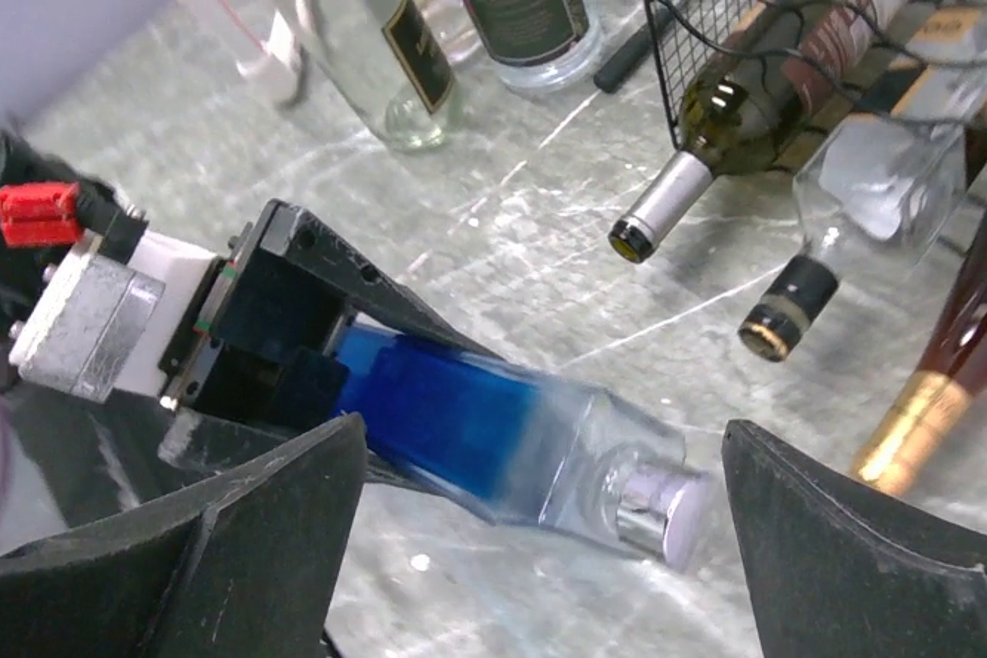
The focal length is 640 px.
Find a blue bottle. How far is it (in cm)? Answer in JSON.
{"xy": [517, 439], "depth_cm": 23.9}
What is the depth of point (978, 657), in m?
0.057
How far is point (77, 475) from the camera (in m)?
0.489
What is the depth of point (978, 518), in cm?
33.2
